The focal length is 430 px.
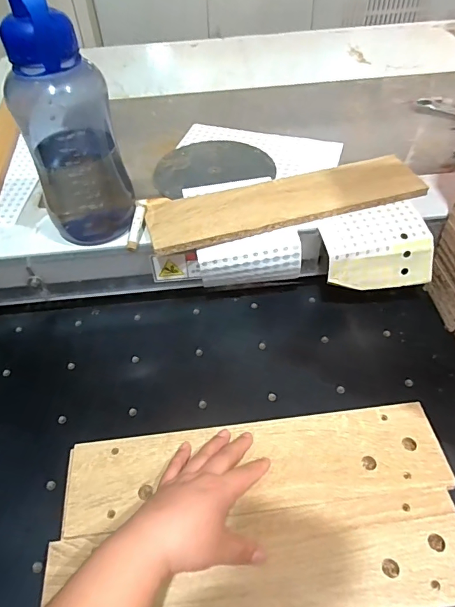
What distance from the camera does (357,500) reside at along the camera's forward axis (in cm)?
41.1

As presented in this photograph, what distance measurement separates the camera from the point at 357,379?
52.9cm

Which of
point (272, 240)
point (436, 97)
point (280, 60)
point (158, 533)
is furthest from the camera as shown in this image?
point (280, 60)

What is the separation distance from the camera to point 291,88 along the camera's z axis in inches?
32.05

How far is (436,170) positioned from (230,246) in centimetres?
33.4

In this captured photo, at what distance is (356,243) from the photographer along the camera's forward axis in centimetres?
53.8

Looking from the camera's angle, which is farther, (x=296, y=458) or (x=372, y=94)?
(x=372, y=94)

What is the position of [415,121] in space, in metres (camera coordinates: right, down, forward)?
(0.312, -0.302, 0.722)

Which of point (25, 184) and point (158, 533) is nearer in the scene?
point (158, 533)

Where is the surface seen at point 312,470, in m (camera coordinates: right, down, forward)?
(0.085, 0.167, 0.432)

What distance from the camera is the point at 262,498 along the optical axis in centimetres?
41.3

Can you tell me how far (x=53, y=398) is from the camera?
1.697 ft

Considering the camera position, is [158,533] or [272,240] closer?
[158,533]

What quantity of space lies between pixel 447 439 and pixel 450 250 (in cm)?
23.4

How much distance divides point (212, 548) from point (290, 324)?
312mm

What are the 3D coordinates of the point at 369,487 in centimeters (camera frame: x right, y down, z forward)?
(13.7, 17.8, 42.0)

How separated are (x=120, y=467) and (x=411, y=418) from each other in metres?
0.312

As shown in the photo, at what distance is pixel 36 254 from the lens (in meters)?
0.546

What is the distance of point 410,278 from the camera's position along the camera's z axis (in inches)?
22.12

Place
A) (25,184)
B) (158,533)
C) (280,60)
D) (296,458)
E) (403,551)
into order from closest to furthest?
(158,533), (403,551), (296,458), (25,184), (280,60)

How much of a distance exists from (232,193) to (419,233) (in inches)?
9.71

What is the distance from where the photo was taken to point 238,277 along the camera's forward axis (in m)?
0.569

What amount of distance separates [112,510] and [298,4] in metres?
2.118
